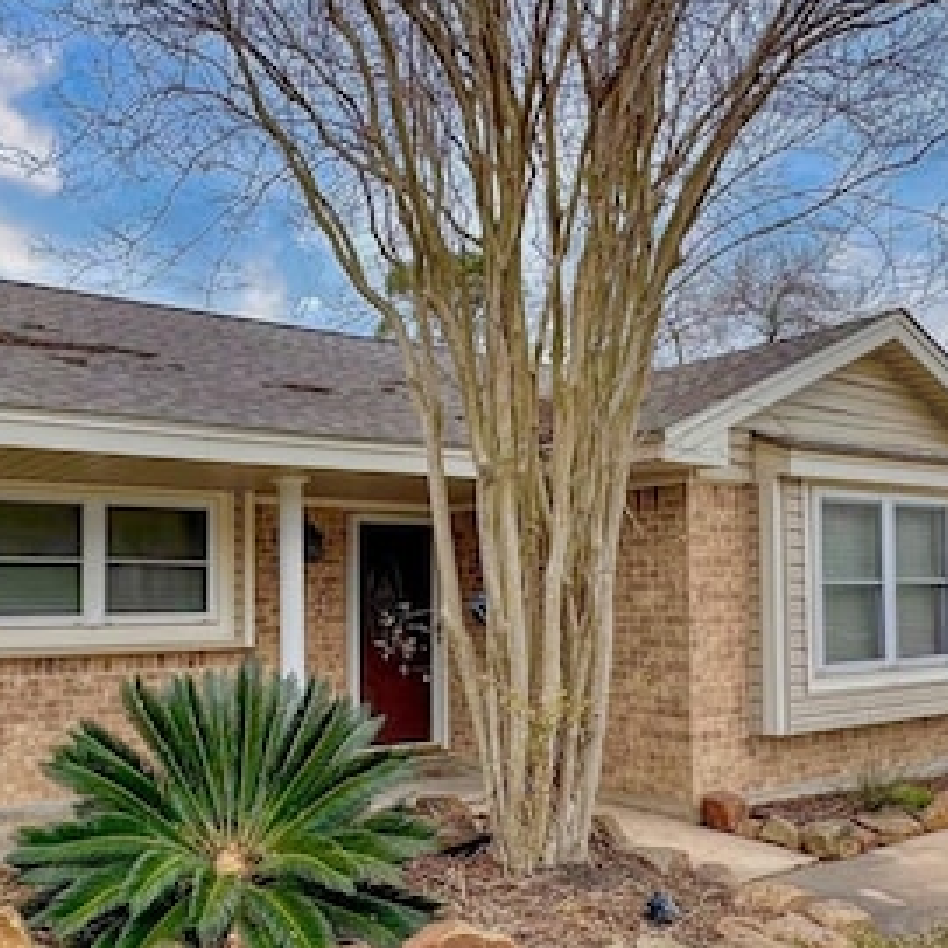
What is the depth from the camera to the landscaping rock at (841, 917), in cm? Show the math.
Edge pixels: (806, 903), (871, 928)
Physical size parallel to the image plane ≈ 32.7 cm
Apparent size = sqrt((871 - 806)^2 + (928 - 903)^2) = 70 px
Focal length ≈ 1060 px
Distance = focal length * physical size / apparent size = 1060 * 32.7 / 70 = 495.2 cm
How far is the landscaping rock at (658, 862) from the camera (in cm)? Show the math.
Edge pixels: (623, 854), (690, 859)
Physical size parallel to the image plane ≈ 36.4 cm
Apparent size = sqrt((690 - 623)^2 + (859 - 854)^2) = 67 px
Distance = focal length * physical size / apparent size = 1060 * 36.4 / 67 = 575.9 cm
